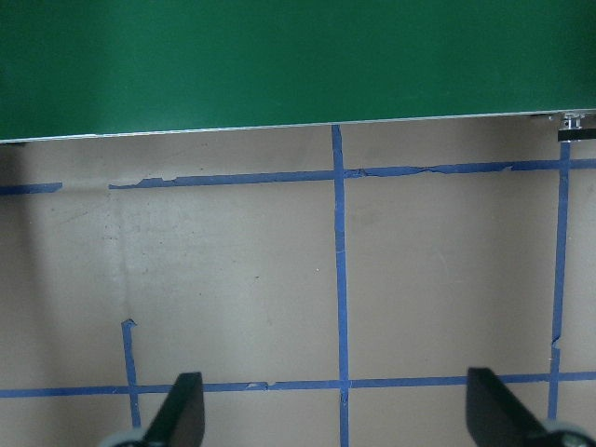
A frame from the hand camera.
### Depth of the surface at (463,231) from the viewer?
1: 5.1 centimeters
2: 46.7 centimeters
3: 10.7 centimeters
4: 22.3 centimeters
2

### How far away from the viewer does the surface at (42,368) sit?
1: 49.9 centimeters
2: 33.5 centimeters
1

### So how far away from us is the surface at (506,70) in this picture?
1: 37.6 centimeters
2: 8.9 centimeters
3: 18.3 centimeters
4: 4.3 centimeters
1

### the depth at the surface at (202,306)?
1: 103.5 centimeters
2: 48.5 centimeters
2

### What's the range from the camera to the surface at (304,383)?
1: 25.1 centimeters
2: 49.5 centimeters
2

